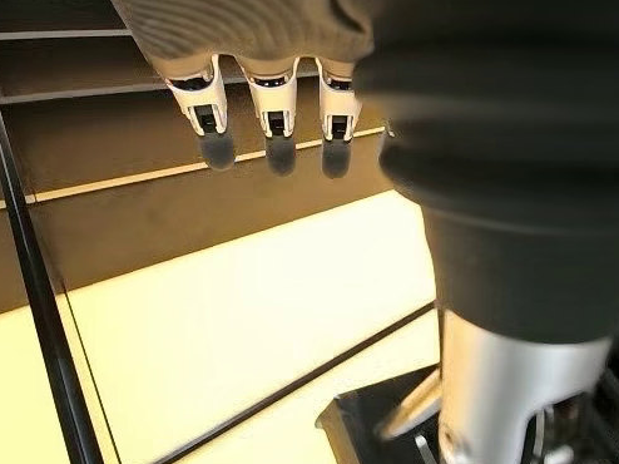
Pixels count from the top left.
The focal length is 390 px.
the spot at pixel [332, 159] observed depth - 179 millimetres.
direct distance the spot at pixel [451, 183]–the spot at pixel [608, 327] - 38 millimetres.
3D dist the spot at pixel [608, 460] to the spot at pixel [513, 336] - 131 millimetres.
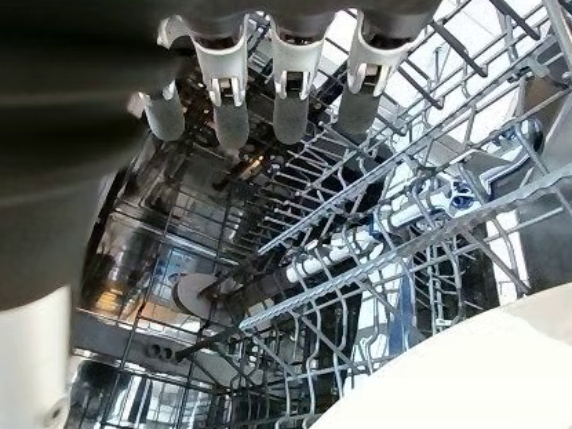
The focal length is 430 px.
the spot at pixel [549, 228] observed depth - 273 millimetres.
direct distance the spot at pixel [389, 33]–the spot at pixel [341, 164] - 366 millimetres.
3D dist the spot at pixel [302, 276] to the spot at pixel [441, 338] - 217 millimetres.
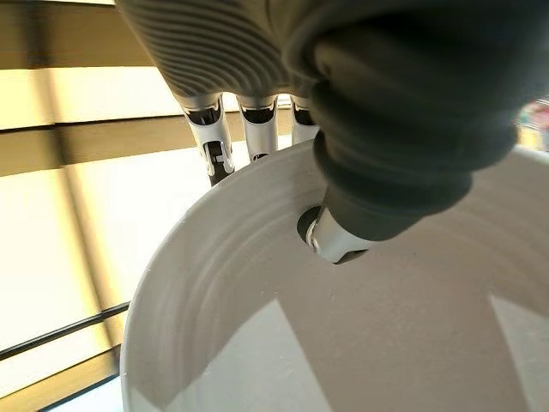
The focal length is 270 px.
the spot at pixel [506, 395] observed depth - 119 millimetres.
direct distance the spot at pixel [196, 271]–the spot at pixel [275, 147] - 78 millimetres.
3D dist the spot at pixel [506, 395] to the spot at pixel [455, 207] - 87 millimetres.
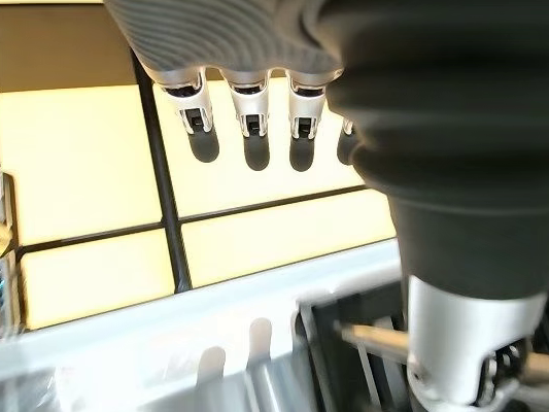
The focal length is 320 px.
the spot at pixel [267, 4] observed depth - 66 millimetres.
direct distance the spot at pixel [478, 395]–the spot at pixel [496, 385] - 6 millimetres.
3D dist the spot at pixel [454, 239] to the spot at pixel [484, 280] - 13 millimetres.
